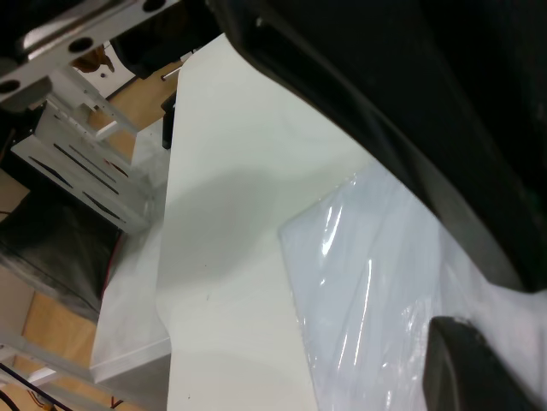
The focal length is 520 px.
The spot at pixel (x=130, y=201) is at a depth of 1.106 meters.
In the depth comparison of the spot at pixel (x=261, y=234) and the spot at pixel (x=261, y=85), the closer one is the spot at pixel (x=261, y=234).
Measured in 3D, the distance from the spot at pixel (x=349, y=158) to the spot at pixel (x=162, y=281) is 0.206 meters.
